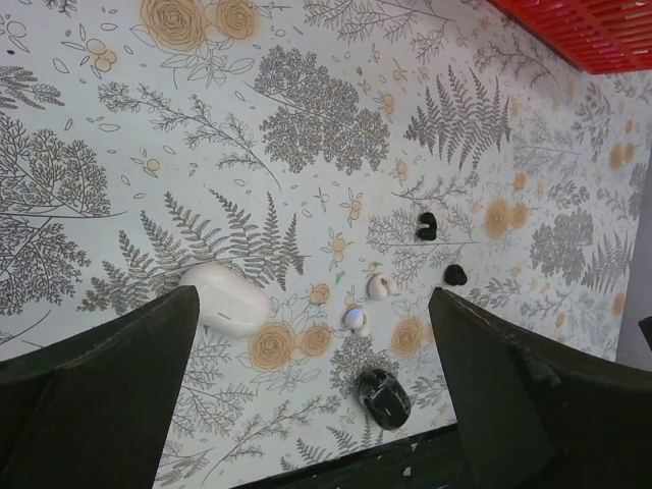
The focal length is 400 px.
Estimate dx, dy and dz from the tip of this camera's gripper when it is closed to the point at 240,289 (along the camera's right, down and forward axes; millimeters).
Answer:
(-51, 11, 125)

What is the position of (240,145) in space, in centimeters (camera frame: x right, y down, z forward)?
(-5.4, -7.3, 28.2)

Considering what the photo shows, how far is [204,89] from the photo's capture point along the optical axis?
26.4cm

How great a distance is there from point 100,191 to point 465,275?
0.340 meters

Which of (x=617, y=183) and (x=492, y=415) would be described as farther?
(x=617, y=183)

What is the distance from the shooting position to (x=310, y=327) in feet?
1.089

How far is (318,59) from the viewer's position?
0.304 metres

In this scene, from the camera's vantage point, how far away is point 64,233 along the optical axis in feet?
0.765

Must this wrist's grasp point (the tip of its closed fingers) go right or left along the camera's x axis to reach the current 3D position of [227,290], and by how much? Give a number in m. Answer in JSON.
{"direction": "left", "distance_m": 0.059}

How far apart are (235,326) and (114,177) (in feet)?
0.400

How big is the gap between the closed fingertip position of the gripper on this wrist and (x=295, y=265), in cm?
16.9

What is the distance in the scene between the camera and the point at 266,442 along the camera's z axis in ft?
1.062

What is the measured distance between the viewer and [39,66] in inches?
8.54

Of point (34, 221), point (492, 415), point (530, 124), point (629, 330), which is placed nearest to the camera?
point (492, 415)

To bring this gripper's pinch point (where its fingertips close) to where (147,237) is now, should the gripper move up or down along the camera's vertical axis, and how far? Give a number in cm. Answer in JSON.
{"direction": "up", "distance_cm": 2.5}

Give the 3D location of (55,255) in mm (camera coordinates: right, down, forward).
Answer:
(-154, 4, 232)

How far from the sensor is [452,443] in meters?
0.457

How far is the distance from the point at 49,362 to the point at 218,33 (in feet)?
0.817

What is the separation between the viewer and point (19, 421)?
0.200 feet

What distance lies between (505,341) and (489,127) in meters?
0.383

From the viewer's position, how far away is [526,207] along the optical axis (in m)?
0.469

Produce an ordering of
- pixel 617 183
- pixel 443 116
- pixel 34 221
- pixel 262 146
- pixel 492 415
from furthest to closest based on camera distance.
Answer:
pixel 617 183 > pixel 443 116 > pixel 262 146 > pixel 34 221 > pixel 492 415

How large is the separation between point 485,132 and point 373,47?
6.36 inches

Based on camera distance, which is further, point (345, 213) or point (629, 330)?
point (629, 330)

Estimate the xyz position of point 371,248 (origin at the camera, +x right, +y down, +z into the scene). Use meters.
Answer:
(0.047, 0.000, 0.355)

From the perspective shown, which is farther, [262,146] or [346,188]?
[346,188]

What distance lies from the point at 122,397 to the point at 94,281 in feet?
0.584
